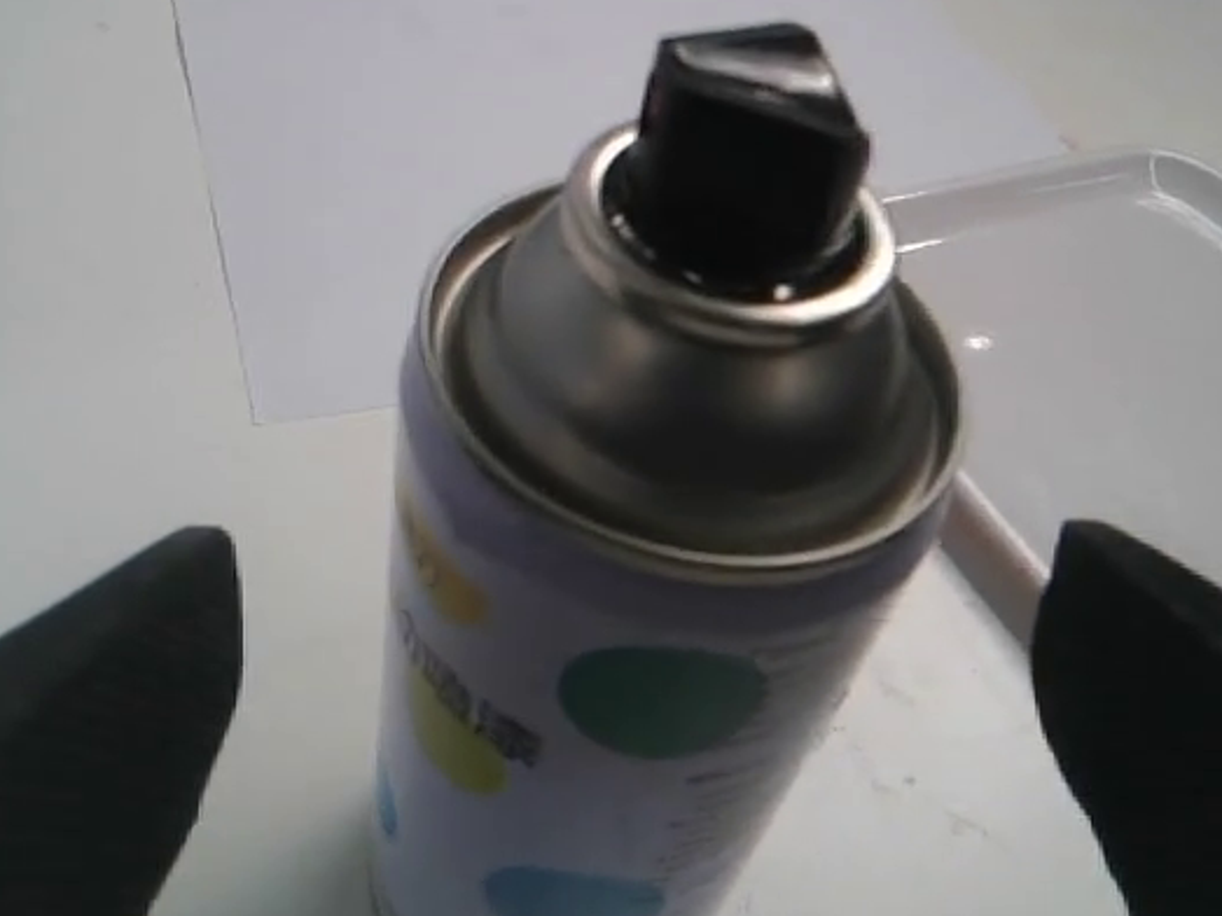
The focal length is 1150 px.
### The paper at (370,113) would end up on which side, left or right, if the picture were turned through 180°?
right

### If a hook dragged the paper at (370,113) horizontally until it reached the nearer side edge of the picture, would it move left or right?
left

